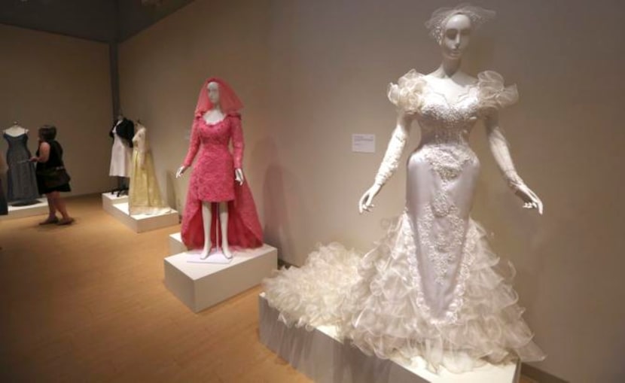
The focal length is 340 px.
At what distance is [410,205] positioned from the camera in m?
1.61

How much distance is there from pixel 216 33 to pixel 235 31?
395 mm

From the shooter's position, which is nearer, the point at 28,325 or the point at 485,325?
the point at 485,325

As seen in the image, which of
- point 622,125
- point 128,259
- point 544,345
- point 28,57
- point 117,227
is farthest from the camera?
point 28,57

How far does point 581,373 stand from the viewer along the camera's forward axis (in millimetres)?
1749

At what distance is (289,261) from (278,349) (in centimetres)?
123

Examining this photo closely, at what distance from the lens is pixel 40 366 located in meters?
1.96

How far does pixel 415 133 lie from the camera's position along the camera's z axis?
2.21 meters

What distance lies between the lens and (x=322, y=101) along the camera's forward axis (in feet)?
8.88

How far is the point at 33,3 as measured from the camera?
5.41 metres

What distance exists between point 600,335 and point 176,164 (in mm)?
4731

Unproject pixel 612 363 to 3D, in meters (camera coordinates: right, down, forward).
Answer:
(1.47, 0.84, 1.66)

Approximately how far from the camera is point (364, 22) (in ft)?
7.72

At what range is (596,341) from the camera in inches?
66.6

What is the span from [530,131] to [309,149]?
1624 millimetres

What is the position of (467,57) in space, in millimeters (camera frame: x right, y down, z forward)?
(865, -750, 1896)

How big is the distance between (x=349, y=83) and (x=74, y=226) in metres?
4.17

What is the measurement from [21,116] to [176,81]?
303cm

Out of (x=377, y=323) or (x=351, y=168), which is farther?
(x=351, y=168)

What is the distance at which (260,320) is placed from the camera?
7.14 ft

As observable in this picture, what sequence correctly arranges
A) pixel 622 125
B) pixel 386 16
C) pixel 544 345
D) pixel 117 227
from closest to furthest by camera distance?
1. pixel 622 125
2. pixel 544 345
3. pixel 386 16
4. pixel 117 227

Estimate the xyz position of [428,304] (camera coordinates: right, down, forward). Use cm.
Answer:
(54, 52, 156)

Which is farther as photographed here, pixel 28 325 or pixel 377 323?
pixel 28 325
